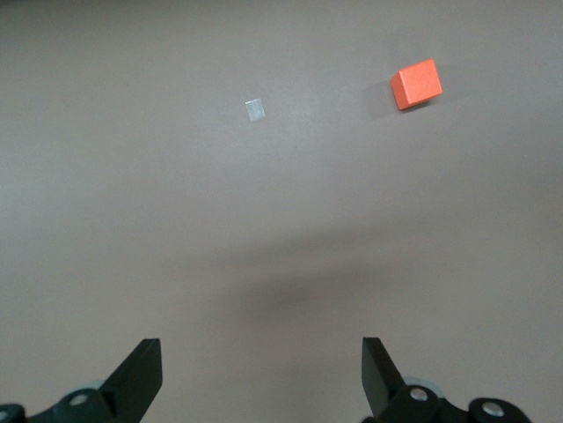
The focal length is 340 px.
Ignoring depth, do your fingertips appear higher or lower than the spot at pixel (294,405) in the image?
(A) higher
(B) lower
A
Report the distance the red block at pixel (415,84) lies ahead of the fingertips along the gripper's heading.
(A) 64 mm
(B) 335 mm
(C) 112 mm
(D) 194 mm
B
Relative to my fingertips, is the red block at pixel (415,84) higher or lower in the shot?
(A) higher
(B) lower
A
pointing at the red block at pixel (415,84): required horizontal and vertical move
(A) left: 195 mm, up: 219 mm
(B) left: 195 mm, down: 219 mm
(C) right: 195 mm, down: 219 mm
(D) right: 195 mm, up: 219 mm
D
